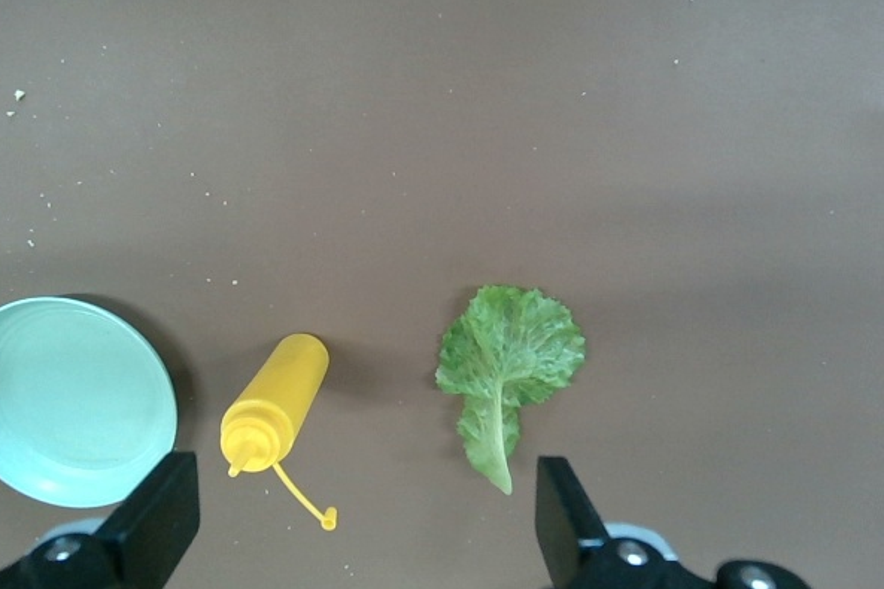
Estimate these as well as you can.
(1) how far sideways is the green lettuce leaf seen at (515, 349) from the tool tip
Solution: 9.9 centimetres right to line up with the green lettuce leaf seen at (515, 349).
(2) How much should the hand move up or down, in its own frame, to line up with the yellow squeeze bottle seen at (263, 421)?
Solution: The up/down move of the end effector in its own frame that lines it up with the yellow squeeze bottle seen at (263, 421) is 6.1 centimetres down.
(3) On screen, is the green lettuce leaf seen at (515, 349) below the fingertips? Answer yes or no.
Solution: No.
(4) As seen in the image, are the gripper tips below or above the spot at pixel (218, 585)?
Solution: The gripper tips appear above the spot at pixel (218, 585) in the image.
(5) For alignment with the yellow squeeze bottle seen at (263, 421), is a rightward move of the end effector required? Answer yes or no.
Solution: No.
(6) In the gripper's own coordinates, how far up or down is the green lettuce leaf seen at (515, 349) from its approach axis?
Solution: The gripper's vertical error to the green lettuce leaf seen at (515, 349), expressed in its own frame, is 5.0 centimetres down.
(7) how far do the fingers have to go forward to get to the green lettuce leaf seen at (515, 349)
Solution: Around 30.4 centimetres to go.
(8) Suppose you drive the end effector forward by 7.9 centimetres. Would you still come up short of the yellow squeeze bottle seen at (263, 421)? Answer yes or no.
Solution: Yes.
